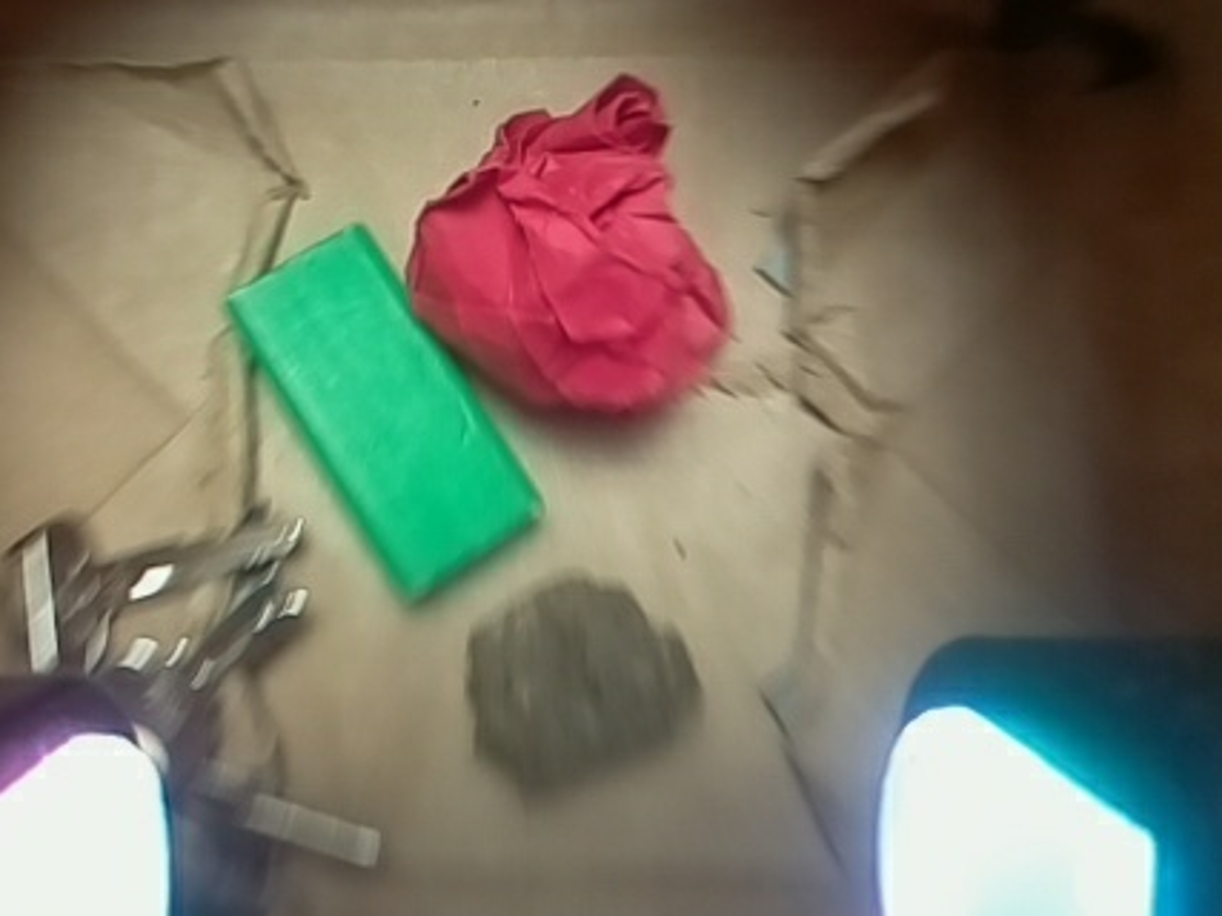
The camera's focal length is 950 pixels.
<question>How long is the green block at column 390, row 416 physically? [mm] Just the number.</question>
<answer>61</answer>
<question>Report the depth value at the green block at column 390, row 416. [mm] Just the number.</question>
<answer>162</answer>
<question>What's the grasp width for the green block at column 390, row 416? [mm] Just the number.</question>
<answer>28</answer>
